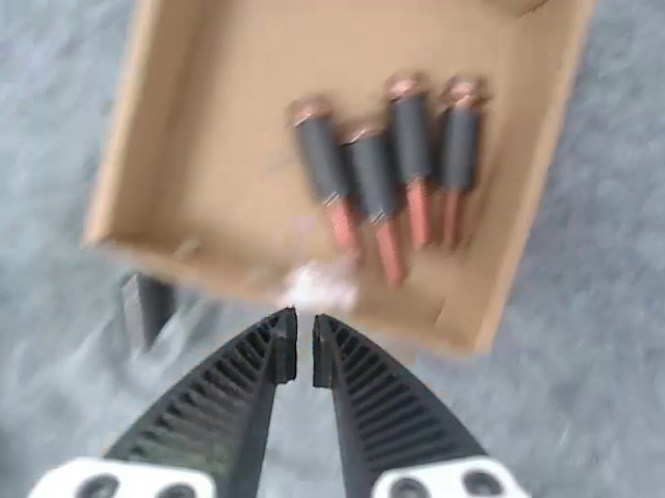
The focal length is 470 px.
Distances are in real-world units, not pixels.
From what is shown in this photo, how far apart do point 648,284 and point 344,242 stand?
17.1 centimetres

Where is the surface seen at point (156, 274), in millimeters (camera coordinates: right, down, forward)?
(-88, 12, 222)

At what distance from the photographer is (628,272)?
259 mm

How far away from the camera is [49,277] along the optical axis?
0.715 ft

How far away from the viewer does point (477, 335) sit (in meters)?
0.22

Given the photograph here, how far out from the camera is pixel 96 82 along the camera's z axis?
223 millimetres

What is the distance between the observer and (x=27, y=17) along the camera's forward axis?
221 mm

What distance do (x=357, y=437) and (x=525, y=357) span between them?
0.19 m

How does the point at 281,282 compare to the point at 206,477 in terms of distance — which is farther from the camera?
the point at 281,282

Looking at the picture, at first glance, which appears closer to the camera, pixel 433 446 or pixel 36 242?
pixel 433 446

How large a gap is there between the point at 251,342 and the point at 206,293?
12.3 cm

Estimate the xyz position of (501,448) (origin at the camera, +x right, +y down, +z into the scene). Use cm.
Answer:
(8.6, 10.8, 25.5)

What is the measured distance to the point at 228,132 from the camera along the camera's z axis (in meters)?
0.24

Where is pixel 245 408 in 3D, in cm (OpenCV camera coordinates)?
(-1.9, 3.1, 9.2)

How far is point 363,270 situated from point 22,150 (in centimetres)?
17.4

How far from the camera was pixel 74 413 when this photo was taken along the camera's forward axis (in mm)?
217

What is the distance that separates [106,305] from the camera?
0.22 meters

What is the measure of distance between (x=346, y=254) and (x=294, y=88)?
0.292 ft

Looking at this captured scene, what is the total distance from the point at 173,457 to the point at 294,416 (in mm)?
164

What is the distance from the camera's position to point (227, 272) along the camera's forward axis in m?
0.23
